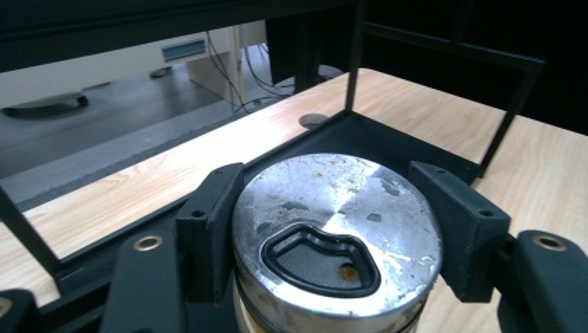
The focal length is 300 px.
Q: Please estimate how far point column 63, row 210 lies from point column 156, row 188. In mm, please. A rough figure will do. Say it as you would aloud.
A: Ninety-five millimetres.
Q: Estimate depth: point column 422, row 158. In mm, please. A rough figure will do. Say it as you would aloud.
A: Three hundred ninety-two millimetres.
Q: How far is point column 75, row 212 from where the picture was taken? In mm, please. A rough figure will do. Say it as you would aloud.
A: Three hundred twenty millimetres.
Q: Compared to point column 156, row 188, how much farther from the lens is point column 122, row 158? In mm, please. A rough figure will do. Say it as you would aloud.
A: One thousand thirty-one millimetres.
